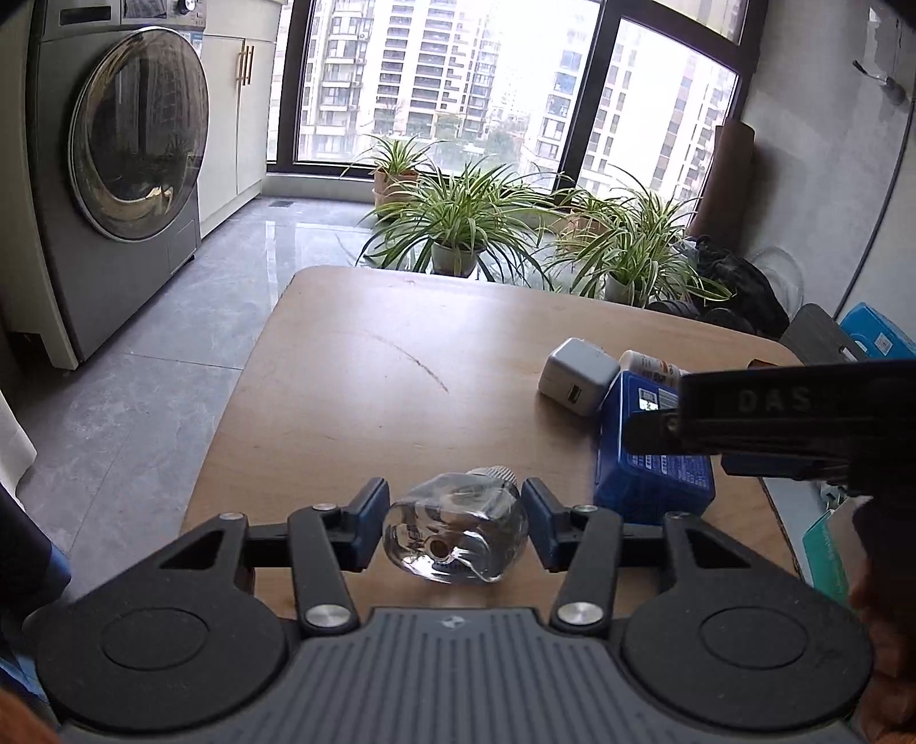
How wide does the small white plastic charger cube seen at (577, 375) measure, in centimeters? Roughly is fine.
4 centimeters wide.
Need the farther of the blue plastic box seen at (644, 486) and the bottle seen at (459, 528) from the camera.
The blue plastic box, I'd say.
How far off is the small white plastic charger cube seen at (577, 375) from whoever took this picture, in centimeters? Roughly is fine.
It's about 25 centimeters away.
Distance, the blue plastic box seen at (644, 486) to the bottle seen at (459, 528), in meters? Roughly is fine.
Straight line: 0.11 meters.
